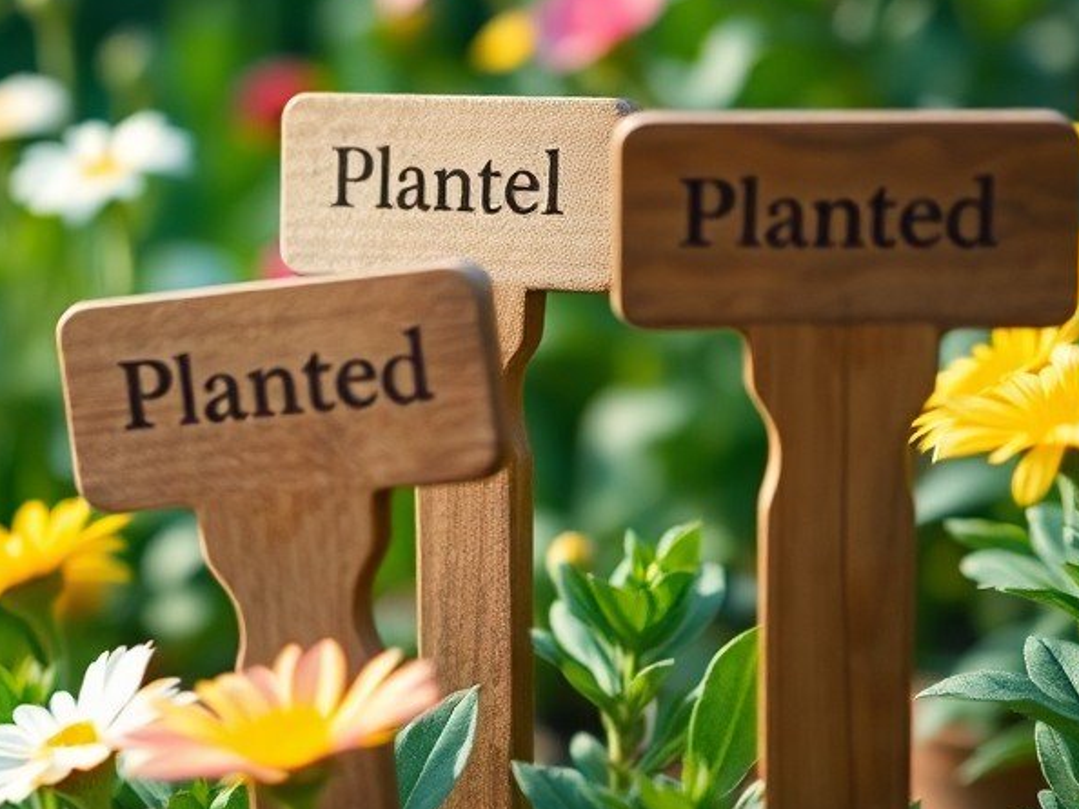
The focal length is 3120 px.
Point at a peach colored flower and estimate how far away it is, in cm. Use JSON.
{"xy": [282, 719], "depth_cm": 50.8}
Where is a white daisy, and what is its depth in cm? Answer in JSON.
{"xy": [57, 735], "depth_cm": 55.1}
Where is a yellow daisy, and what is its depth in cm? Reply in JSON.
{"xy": [1063, 411], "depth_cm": 53.6}
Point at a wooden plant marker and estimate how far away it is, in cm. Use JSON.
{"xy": [522, 251], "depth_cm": 59.4}
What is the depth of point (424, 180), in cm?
60.0
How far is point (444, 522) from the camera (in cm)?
59.4
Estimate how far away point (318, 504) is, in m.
0.542
